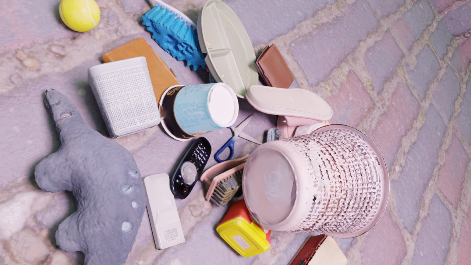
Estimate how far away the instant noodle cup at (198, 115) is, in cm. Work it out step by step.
Edges: (159, 111), (238, 111)
Actual size ≈ 14.6 cm
Size in the image = 238 - 159 = 79 px
Focal length ≈ 340 px
Depth = focal length × actual size / size in the image = 340 × 14.6 / 79 = 62.8 cm
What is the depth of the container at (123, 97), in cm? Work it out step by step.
Edges: (115, 61), (133, 133)
Actual size ≈ 12.2 cm
Size in the image = √((133 - 115)² + (133 - 61)²) = 74 px
Depth = focal length × actual size / size in the image = 340 × 12.2 / 74 = 56.1 cm
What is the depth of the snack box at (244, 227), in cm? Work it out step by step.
Edges: (231, 205), (268, 249)
Actual size ≈ 11.1 cm
Size in the image = √((268 - 231)² + (249 - 205)²) = 57 px
Depth = focal length × actual size / size in the image = 340 × 11.1 / 57 = 66.2 cm
